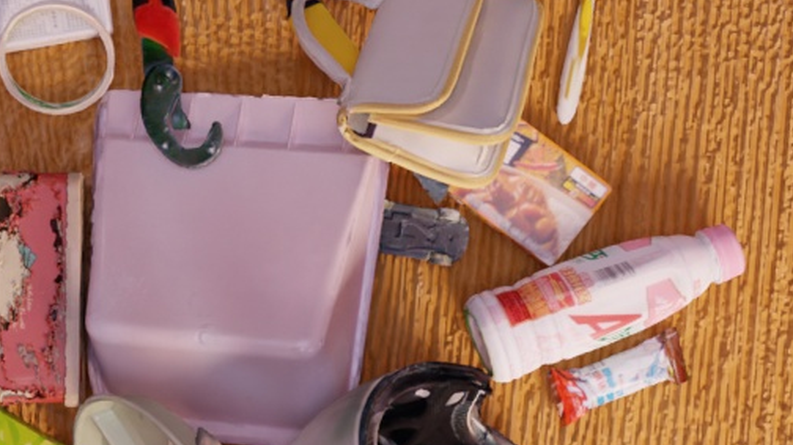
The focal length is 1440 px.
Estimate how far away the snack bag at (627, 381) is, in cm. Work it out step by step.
Edge pixels: (556, 398), (683, 353)
Physical size ≈ 9.9 cm
Apparent size = √((683 - 556)² + (398 - 353)²) = 135 px
Distance from the camera = focal length × physical size / apparent size = 1440 × 9.9 / 135 = 105.6 cm
